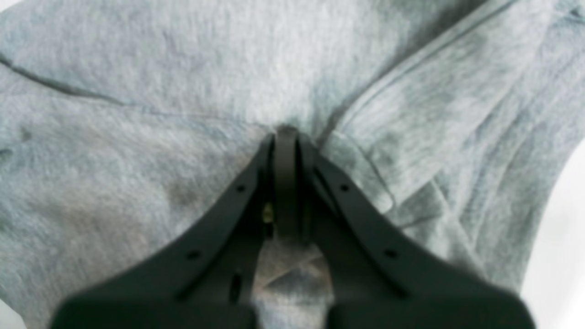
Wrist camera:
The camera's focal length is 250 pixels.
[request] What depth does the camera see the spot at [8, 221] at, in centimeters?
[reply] 13.7 centimeters
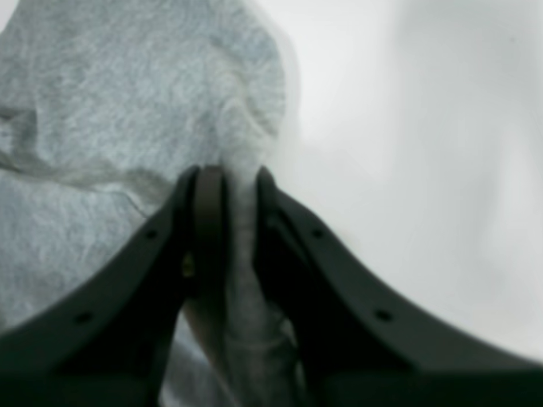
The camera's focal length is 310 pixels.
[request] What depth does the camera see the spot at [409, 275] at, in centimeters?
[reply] 10.5 centimeters
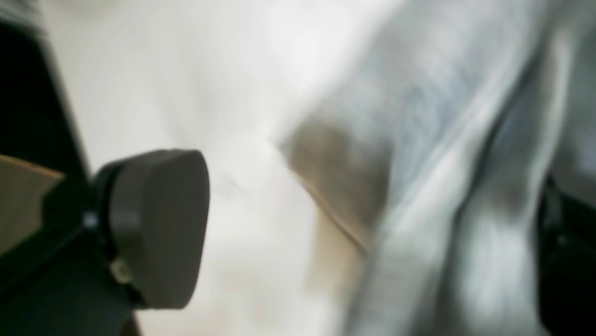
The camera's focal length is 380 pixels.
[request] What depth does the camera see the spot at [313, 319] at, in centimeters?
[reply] 15.0 centimeters
